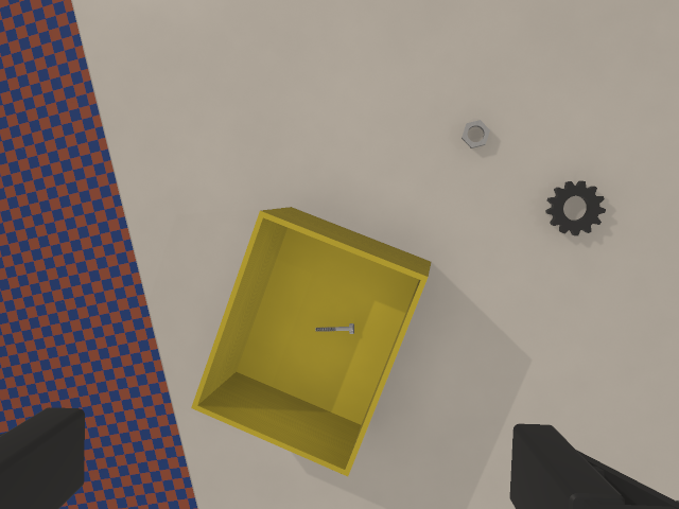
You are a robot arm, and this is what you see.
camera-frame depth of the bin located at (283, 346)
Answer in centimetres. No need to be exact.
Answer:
44 cm
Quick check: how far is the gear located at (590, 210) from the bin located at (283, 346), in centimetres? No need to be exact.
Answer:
23 cm
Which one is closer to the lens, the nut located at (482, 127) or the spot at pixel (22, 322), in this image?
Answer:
The nut located at (482, 127)
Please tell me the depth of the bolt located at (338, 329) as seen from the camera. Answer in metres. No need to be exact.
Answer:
0.42 m
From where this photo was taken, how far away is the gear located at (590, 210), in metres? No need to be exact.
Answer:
0.39 m
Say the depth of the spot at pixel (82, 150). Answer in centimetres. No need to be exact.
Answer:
114 cm
